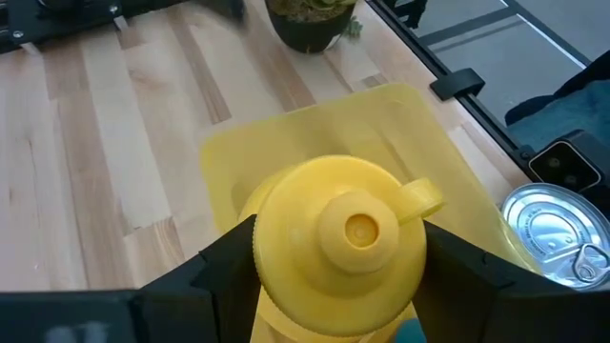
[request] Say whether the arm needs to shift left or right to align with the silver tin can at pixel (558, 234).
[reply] right
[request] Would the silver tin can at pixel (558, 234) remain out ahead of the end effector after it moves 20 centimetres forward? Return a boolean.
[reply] false
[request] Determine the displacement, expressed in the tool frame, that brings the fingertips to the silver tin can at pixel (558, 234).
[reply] 18.5 centimetres to the right, then 7.0 centimetres down, then 11.1 centimetres forward
